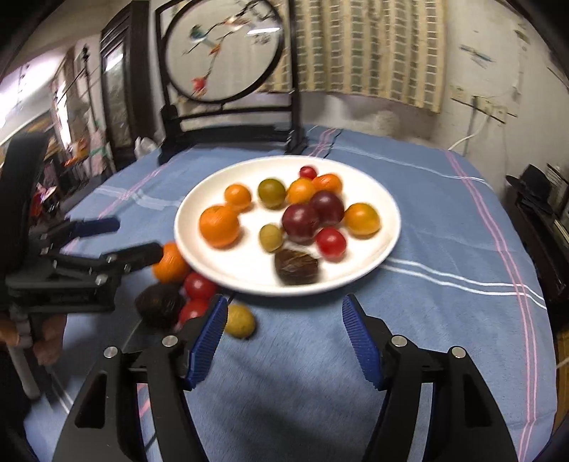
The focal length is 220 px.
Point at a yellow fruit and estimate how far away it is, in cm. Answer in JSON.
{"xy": [240, 326], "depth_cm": 14.9}
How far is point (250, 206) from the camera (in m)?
0.283
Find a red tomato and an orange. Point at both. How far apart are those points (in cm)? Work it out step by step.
Red tomato: pixel (330, 241), depth ≈ 19.4 cm
Orange: pixel (218, 220), depth ≈ 20.7 cm
Gap in the image plane ≈ 10.8 cm
Depth gap = 20.7 - 19.4 = 1.3 cm
Total distance = √(gap in the image plane² + depth gap²) = √(10.8² + 1.3²) = 10.9 cm
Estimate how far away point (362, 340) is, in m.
0.084
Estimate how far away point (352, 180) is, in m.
0.293
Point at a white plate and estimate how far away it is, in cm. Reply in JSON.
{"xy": [242, 268], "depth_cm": 20.5}
